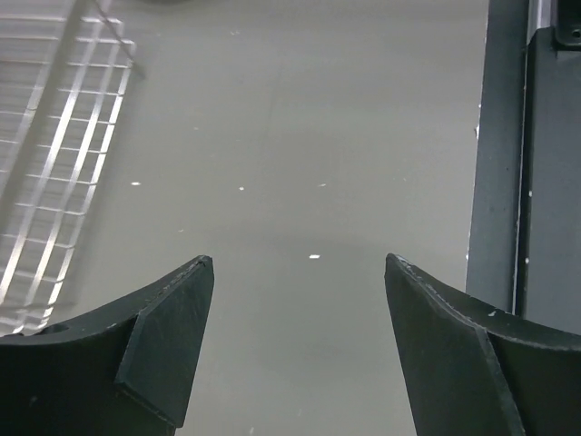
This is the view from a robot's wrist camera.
Along the direction of approach, how far does the dish rack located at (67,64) lie ahead of the tips? Report lengths in cm. Answer in a sentence. Answer: Along where the gripper points, the separation between its tips and the dish rack is 29.2 cm.
Which direction, left or right, aligns the end effector with the dish rack? Answer in a sentence. Answer: In the photo, the dish rack is found to the left of the gripper.
